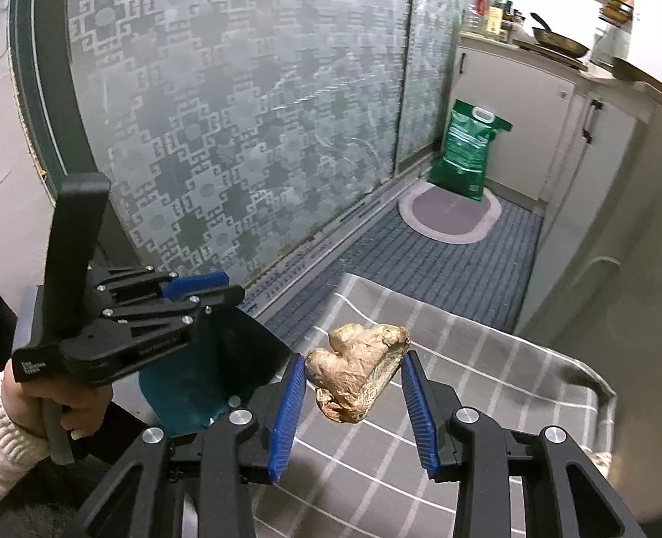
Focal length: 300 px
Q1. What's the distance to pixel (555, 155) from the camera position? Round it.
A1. Around 97 centimeters

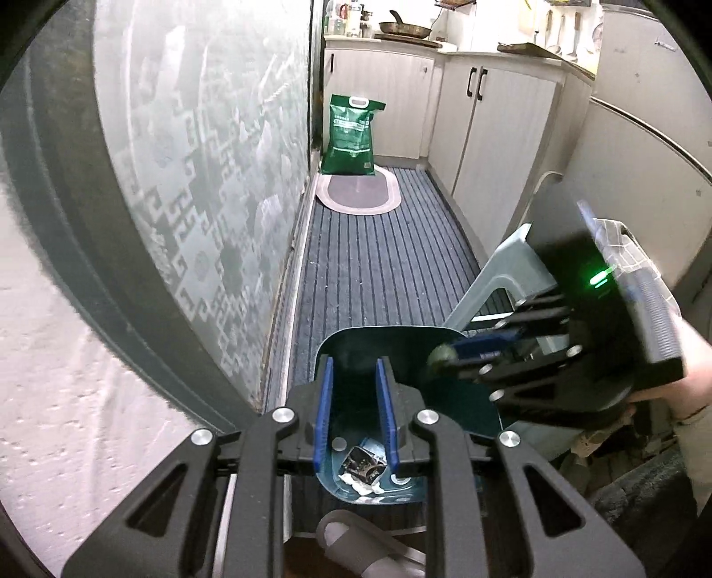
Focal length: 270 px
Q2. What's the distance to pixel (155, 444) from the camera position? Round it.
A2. Around 9 centimeters

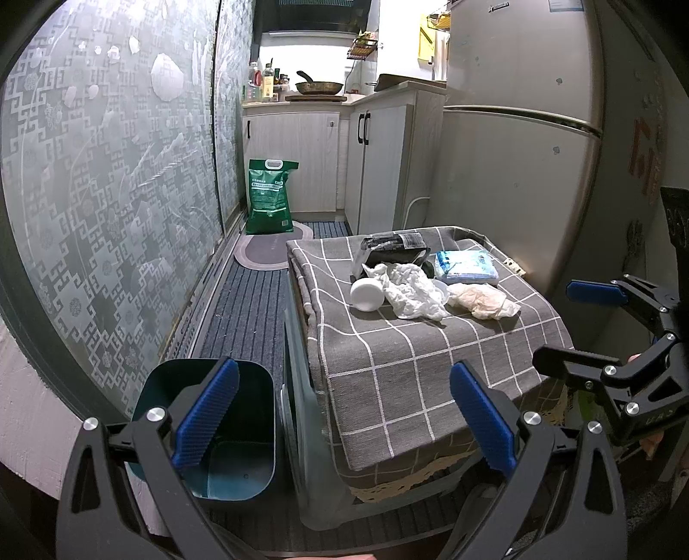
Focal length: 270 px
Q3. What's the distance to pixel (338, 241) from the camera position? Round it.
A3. Around 32 centimeters

